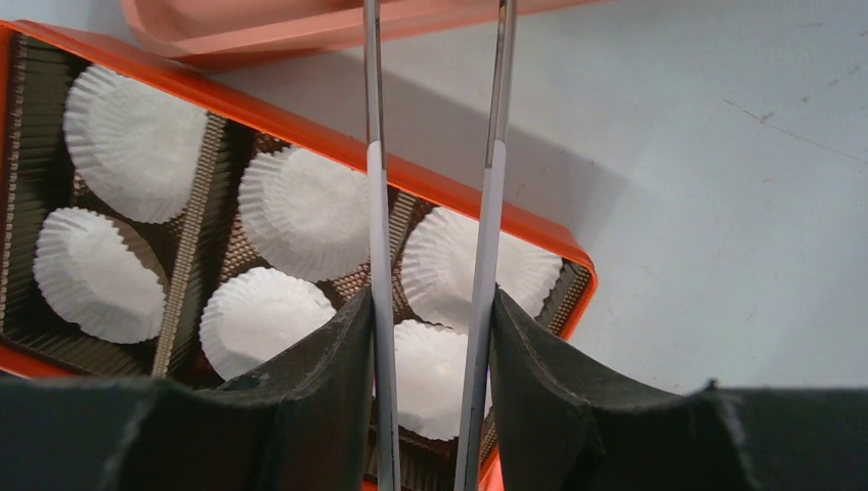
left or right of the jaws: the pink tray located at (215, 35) Left.
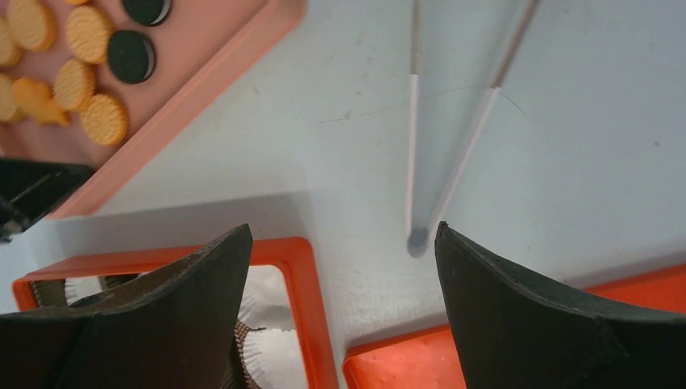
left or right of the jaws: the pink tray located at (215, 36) Left.
